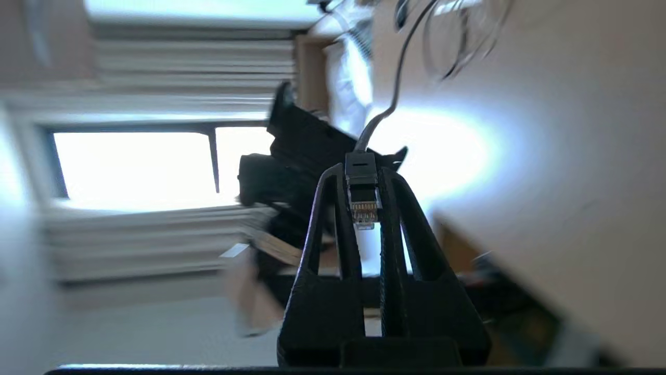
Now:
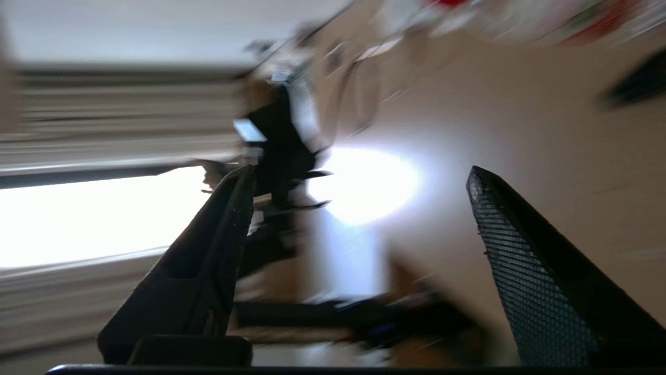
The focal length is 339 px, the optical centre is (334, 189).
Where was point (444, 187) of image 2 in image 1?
[515, 164]
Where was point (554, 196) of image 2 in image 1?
out of view
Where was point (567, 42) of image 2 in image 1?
out of view
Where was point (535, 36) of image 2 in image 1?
out of view
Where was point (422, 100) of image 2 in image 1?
[501, 66]
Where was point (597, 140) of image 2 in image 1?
out of view
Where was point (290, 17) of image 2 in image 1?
out of view
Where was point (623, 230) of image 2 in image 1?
out of view
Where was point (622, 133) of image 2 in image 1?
out of view
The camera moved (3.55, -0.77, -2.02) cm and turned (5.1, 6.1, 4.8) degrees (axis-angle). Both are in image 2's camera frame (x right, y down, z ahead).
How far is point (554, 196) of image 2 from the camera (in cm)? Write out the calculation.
Match in image 1: out of view, so can't triangulate
Depth by eye ≈ 36.7 cm
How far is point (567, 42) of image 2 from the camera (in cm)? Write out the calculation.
Match in image 1: out of view, so can't triangulate
Depth by eye ≈ 32.7 cm
